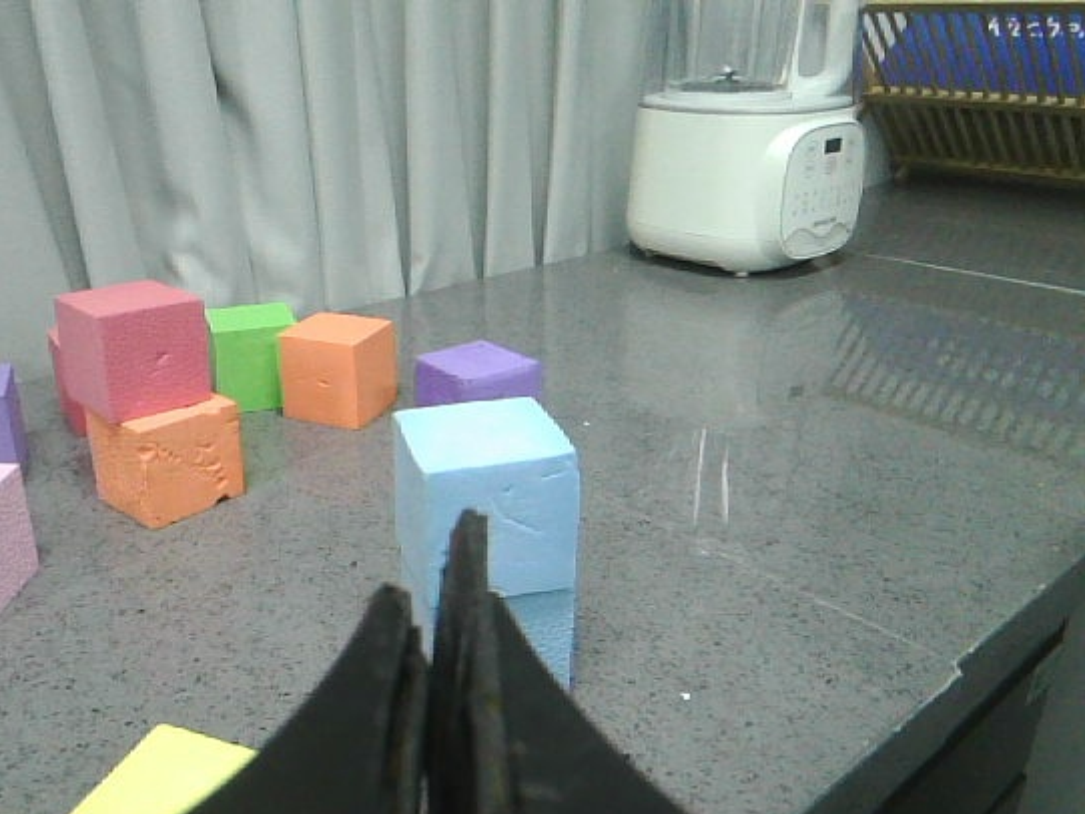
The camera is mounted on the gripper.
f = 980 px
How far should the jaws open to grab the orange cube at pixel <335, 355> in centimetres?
8.2 cm

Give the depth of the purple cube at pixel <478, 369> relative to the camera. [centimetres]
61.3 cm

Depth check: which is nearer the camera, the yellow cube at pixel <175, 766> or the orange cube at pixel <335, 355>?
The yellow cube

